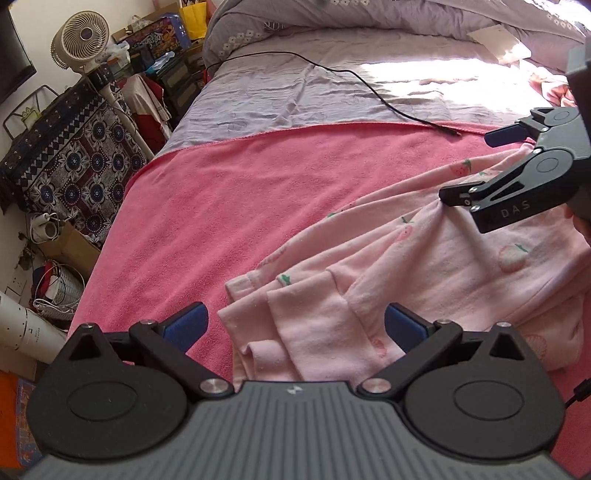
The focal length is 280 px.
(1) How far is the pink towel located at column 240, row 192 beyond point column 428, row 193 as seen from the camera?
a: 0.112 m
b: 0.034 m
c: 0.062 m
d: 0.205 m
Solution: c
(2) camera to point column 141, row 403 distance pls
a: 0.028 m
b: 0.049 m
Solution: b
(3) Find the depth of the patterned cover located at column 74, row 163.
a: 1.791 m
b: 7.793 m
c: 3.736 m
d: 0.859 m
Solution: d
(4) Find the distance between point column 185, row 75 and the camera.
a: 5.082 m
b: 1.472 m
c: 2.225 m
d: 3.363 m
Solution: b
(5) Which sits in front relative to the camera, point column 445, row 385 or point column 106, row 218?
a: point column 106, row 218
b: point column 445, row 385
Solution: b
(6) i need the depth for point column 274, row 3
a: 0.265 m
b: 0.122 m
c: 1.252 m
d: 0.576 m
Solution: d
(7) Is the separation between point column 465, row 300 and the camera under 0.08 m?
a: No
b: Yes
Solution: a
